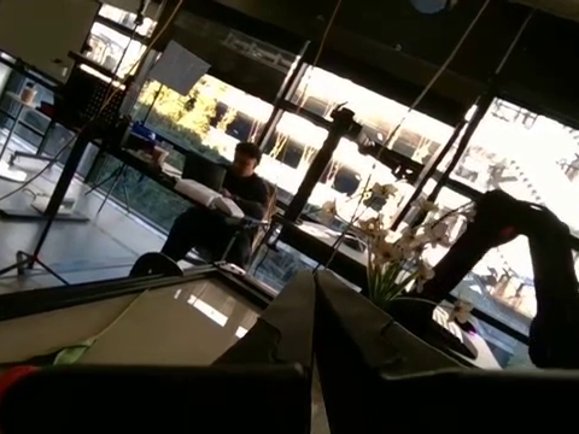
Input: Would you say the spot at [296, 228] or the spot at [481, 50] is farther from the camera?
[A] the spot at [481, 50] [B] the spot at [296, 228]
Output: [A] the spot at [481, 50]
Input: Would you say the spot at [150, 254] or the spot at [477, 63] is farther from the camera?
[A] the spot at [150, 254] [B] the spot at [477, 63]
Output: [B] the spot at [477, 63]
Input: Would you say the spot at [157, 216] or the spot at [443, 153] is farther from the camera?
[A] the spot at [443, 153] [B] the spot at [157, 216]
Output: [B] the spot at [157, 216]
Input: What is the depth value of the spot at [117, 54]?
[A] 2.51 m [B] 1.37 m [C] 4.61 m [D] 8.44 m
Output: [A] 2.51 m
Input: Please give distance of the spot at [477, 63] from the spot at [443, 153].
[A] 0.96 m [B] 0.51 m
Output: [B] 0.51 m
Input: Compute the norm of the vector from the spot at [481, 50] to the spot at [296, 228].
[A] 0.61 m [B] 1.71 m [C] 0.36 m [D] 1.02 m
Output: [B] 1.71 m
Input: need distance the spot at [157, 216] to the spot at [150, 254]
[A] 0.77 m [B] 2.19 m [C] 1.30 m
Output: [B] 2.19 m
